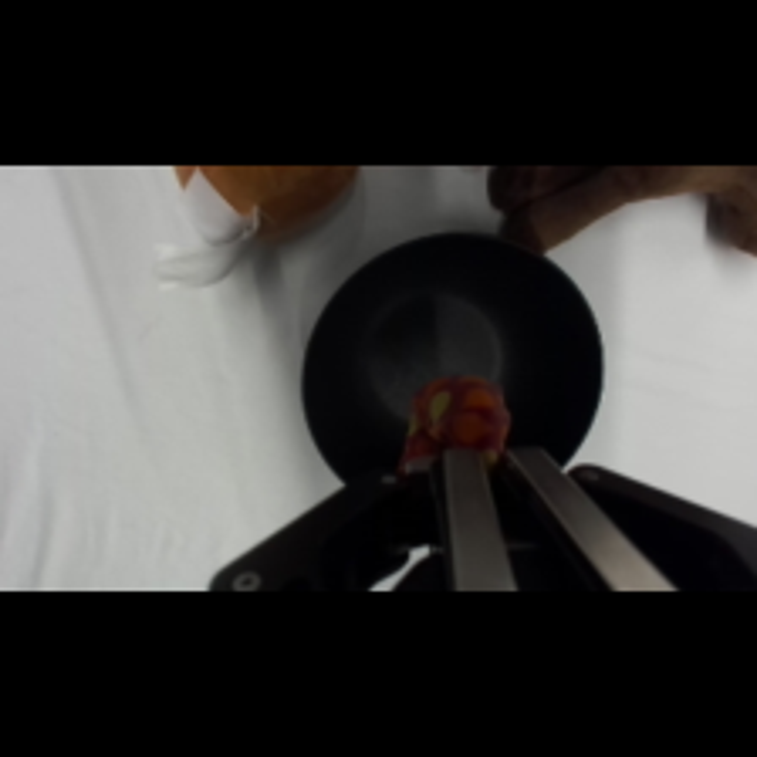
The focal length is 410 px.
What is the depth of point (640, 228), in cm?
27.3
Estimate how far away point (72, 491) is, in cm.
30.5
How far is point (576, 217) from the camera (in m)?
0.239
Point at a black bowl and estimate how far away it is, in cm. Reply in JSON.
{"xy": [430, 309], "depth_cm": 27.6}
